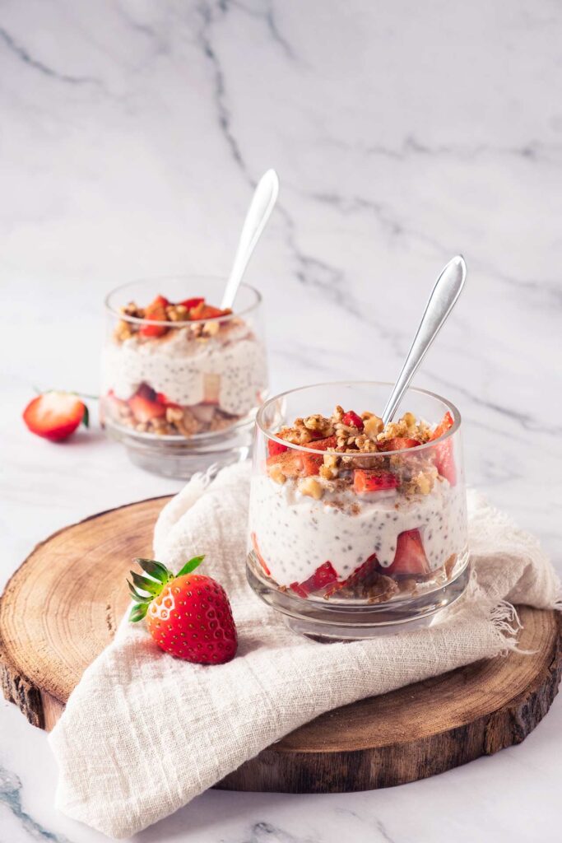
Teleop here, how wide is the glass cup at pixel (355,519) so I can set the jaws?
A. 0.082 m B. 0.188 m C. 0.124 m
A
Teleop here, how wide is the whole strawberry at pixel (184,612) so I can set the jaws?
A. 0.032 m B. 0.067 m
A
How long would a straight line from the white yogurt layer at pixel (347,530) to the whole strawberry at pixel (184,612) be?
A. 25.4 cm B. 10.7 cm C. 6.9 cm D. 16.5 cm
C
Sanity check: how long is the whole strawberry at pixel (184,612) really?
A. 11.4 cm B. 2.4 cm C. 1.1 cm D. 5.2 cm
D
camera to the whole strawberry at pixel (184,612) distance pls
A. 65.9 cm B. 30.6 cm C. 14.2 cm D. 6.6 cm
A
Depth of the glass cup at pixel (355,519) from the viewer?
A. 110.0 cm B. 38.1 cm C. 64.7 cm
C
